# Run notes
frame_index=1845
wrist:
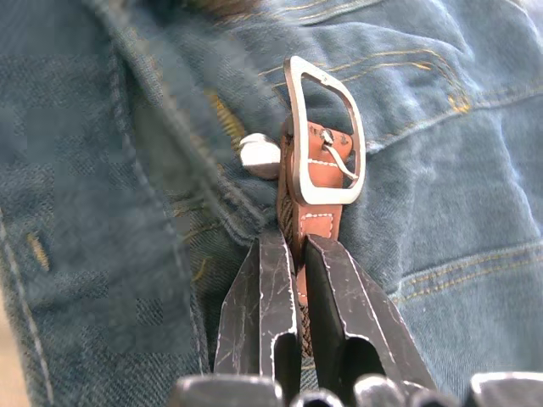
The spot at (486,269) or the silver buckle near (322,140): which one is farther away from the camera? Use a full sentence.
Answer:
Measured from the camera, the farther of the spot at (486,269) and the silver buckle near (322,140) is the spot at (486,269).
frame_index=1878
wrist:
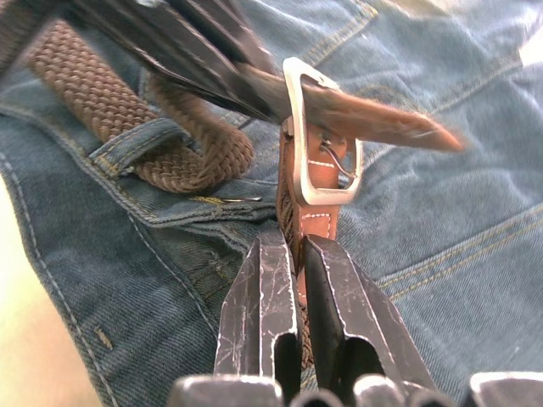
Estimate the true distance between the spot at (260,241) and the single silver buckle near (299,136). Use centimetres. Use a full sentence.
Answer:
The spot at (260,241) and the single silver buckle near (299,136) are 3.1 cm apart.
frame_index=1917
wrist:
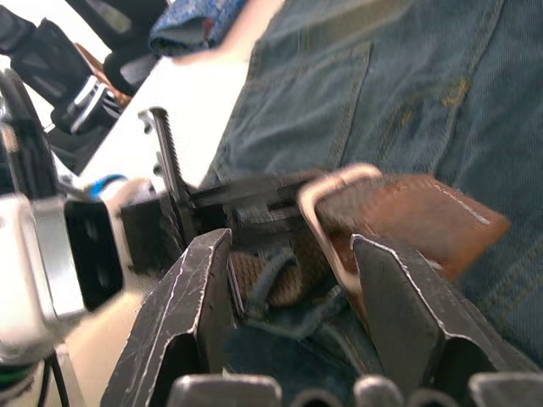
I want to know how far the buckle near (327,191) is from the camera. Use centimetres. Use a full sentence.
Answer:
From the look of it, the buckle near (327,191) is 12.9 cm from the camera.
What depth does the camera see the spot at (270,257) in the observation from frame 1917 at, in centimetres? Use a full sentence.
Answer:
Measured from the camera, the spot at (270,257) in the observation from frame 1917 is 19.6 cm away.
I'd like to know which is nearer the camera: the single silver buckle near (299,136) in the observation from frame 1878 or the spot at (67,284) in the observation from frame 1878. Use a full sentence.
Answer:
Comparing the single silver buckle near (299,136) in the observation from frame 1878 and the spot at (67,284) in the observation from frame 1878, the smaller distance from the camera belongs to the single silver buckle near (299,136) in the observation from frame 1878.
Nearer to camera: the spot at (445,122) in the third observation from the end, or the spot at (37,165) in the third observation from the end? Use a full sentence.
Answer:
The nearer to the camera, of the spot at (445,122) in the third observation from the end and the spot at (37,165) in the third observation from the end, is the spot at (37,165) in the third observation from the end.
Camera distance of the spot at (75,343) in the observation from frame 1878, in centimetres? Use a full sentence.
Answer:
Relative to the camera, the spot at (75,343) in the observation from frame 1878 sits at a depth of 11.5 cm.
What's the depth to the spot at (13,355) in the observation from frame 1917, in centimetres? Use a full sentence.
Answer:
Seen from the camera, the spot at (13,355) in the observation from frame 1917 lies at a depth of 13.0 cm.
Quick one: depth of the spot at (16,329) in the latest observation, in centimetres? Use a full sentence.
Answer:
The depth of the spot at (16,329) in the latest observation is 9.6 cm.
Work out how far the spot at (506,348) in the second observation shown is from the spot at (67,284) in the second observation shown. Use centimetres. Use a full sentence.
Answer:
A string stretched from the spot at (506,348) in the second observation shown to the spot at (67,284) in the second observation shown would measure 18.9 cm.
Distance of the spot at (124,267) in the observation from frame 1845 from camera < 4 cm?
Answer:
no
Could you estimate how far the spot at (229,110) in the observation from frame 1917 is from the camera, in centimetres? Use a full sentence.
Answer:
Relative to the camera, the spot at (229,110) in the observation from frame 1917 sits at a depth of 39.0 cm.
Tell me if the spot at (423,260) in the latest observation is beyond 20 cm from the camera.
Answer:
no
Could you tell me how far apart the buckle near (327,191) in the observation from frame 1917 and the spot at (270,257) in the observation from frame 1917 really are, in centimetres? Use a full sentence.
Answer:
The buckle near (327,191) in the observation from frame 1917 and the spot at (270,257) in the observation from frame 1917 sit about 8.0 cm from each other.
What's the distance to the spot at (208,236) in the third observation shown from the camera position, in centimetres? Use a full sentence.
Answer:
The camera sees the spot at (208,236) in the third observation shown at a depth of 9.2 cm.
